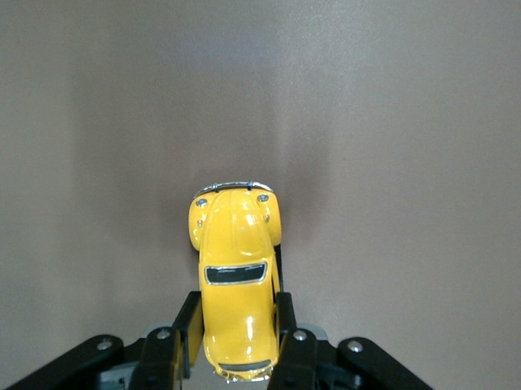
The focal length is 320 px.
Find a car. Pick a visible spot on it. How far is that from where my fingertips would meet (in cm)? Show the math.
Where the fingertips would meet: at (241, 310), depth ≈ 16.4 cm
Car: at (234, 217), depth ≈ 14.6 cm
Ahead = object depth − fingertip depth = 14.6 − 16.4 = -1.8 cm
Right of the fingertips ≈ -0.2 cm
Down from the fingertips ≈ -5.0 cm
Total distance = √(ahead² + right² + down²) = √((-1.8)² + (-0.2)² + (-5.0)²) = 5.3 cm
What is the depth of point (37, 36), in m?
0.161
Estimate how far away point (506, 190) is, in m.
0.175
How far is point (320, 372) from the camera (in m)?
0.105
